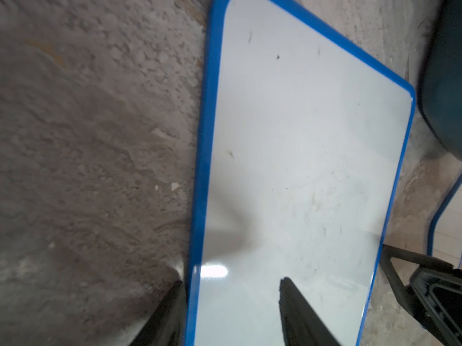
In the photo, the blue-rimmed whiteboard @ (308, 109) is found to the right of the gripper.
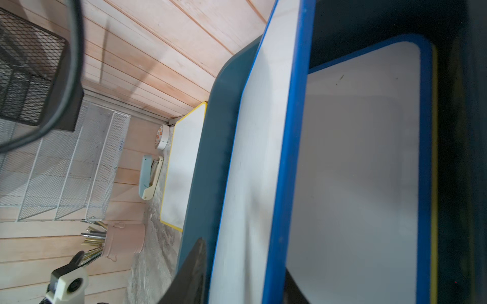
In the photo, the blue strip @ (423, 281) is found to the right of the gripper.
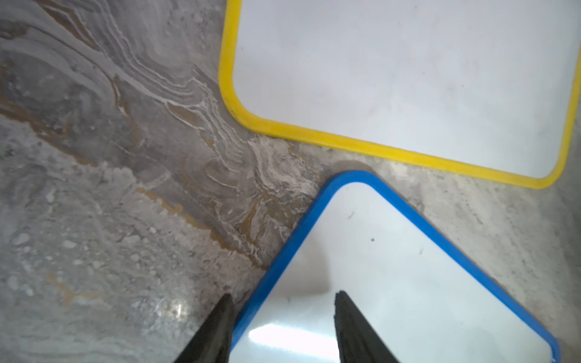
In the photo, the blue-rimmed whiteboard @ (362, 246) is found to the right of the gripper.
